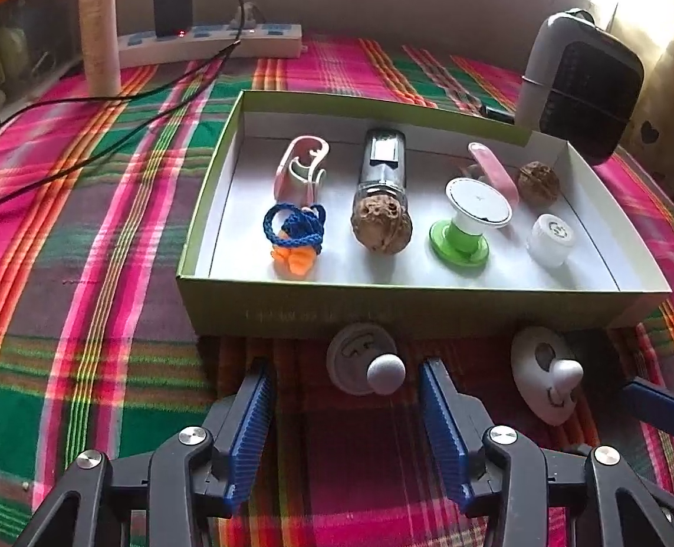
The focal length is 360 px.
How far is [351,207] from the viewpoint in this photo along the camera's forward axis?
189mm

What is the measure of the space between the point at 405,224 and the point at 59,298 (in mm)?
164

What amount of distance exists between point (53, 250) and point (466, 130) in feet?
0.86

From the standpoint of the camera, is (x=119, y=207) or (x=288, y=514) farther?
(x=119, y=207)

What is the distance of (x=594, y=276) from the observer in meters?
0.18

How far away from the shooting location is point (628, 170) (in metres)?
0.32

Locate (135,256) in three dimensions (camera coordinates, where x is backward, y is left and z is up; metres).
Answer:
(-0.152, 0.095, 0.008)

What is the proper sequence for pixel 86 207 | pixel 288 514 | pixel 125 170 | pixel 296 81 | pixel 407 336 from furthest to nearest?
1. pixel 296 81
2. pixel 125 170
3. pixel 86 207
4. pixel 407 336
5. pixel 288 514

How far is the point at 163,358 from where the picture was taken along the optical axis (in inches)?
4.90

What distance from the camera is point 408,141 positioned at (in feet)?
0.74

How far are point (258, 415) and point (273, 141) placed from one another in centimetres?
17.6

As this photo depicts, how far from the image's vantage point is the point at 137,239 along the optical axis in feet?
0.52

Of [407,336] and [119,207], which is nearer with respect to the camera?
[407,336]

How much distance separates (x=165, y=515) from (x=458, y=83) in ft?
1.47

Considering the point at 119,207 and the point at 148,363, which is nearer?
the point at 148,363

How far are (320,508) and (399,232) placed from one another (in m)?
0.11

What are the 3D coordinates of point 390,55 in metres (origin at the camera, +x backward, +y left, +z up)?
(-0.400, -0.066, 0.278)

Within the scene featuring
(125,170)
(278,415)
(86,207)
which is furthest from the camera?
(125,170)

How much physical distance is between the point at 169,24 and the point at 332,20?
10.03 inches

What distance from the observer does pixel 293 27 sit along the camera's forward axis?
0.35m

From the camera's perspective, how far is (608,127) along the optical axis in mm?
243

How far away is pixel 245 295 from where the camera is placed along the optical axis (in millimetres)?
113

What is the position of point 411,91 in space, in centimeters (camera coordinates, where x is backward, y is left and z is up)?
(-32.0, -7.2, 17.9)
